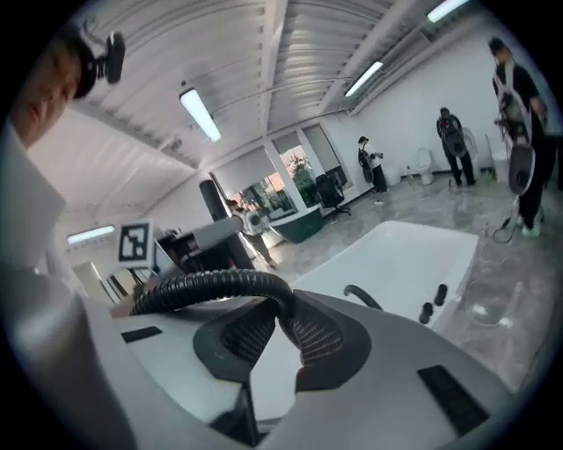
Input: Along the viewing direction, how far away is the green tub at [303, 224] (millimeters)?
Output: 2935
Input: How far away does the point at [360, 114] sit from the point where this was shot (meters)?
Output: 3.085
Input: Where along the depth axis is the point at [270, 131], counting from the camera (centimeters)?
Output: 290.5
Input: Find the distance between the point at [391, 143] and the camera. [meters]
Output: 2.802
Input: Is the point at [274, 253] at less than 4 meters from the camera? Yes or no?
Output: Yes
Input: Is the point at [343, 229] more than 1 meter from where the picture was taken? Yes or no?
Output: Yes
